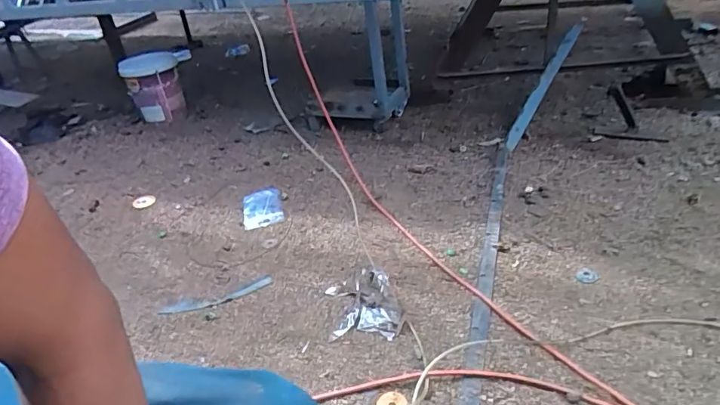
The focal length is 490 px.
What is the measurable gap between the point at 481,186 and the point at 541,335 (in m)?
0.69

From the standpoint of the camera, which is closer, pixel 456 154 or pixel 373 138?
pixel 456 154

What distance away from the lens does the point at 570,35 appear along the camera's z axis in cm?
230.2

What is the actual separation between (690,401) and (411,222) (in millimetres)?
885

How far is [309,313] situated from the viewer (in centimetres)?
135.0

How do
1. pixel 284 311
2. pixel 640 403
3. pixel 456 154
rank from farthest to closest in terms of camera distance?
pixel 456 154, pixel 284 311, pixel 640 403

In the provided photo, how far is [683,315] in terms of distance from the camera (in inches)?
47.44

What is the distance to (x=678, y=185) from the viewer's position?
166.7 centimetres

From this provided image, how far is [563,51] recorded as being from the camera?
2.30m

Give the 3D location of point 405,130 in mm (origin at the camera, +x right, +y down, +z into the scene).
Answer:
(207, -326, 2213)

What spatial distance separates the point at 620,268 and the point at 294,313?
0.92 metres

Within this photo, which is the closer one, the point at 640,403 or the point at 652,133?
the point at 640,403

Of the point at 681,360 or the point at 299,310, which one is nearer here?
the point at 681,360

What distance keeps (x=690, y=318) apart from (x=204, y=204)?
5.304 ft

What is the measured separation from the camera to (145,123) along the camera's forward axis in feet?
8.90

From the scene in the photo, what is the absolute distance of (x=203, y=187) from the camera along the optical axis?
79.87 inches

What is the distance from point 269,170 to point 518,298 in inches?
46.39

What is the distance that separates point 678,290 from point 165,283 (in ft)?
4.82

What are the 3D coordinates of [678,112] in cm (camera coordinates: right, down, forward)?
(138.3, -38.9, 212.5)

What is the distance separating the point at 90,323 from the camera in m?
0.29

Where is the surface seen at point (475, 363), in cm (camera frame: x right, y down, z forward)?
(26.8, 37.2, 113.0)

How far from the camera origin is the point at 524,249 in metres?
1.46

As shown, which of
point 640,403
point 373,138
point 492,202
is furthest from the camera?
point 373,138
